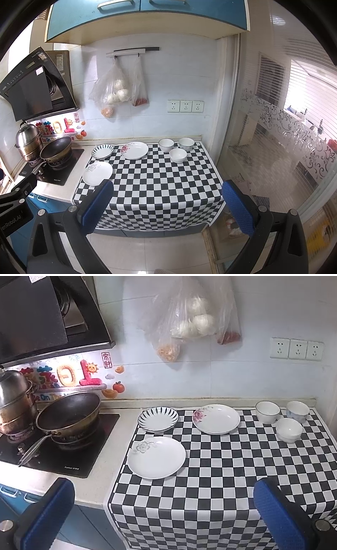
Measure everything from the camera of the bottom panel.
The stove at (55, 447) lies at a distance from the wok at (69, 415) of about 0.164 metres.
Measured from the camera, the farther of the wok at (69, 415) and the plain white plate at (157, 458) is the wok.
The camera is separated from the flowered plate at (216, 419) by 0.955 metres.
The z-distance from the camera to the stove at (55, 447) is 0.896 metres.
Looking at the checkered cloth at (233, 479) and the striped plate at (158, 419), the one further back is the striped plate.
